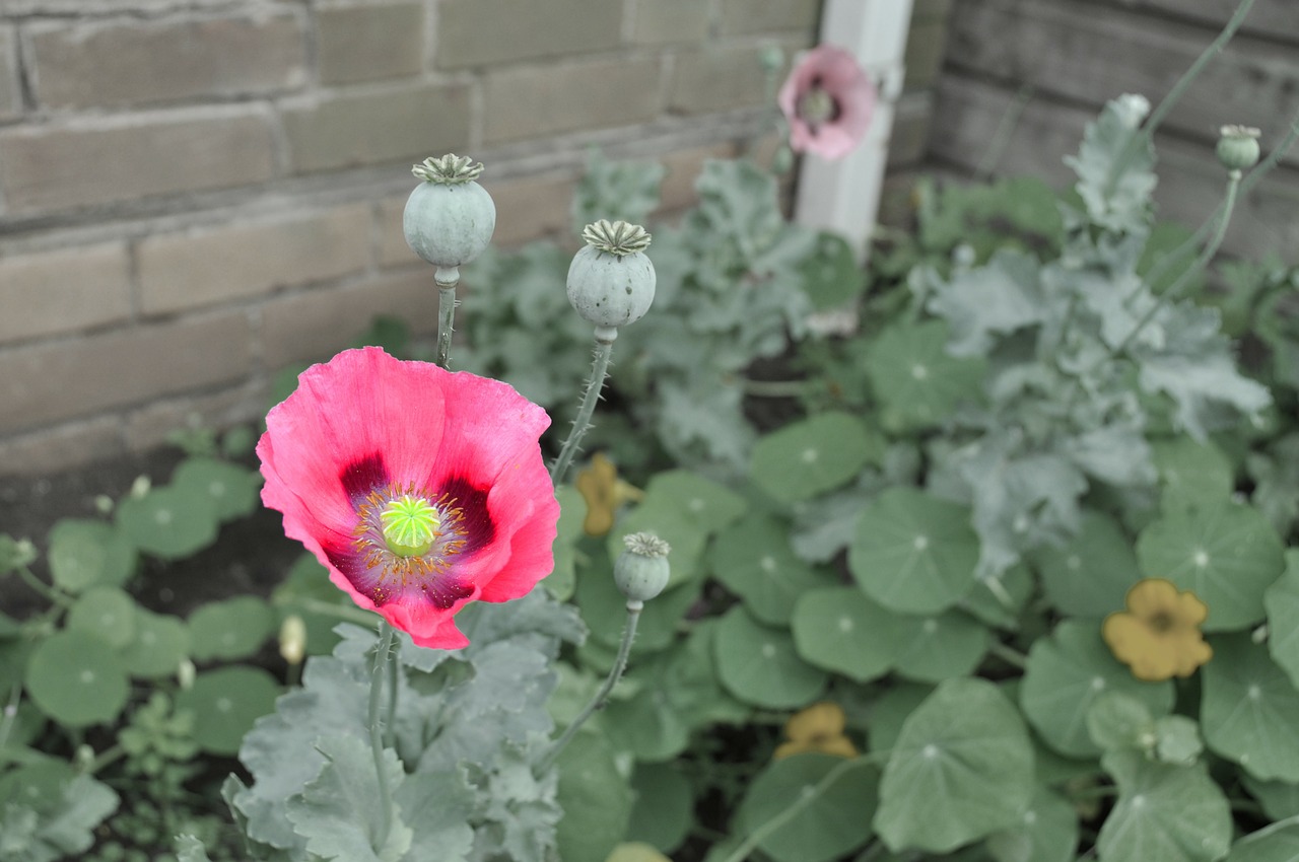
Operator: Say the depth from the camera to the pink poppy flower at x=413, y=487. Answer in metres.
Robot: About 0.725 m
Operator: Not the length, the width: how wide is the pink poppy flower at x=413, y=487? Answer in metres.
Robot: About 0.101 m
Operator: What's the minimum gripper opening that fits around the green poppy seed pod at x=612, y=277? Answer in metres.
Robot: About 0.033 m
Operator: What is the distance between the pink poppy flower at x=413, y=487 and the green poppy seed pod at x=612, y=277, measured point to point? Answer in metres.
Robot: About 0.121 m
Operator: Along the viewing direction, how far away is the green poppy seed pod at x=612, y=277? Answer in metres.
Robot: About 0.689 m
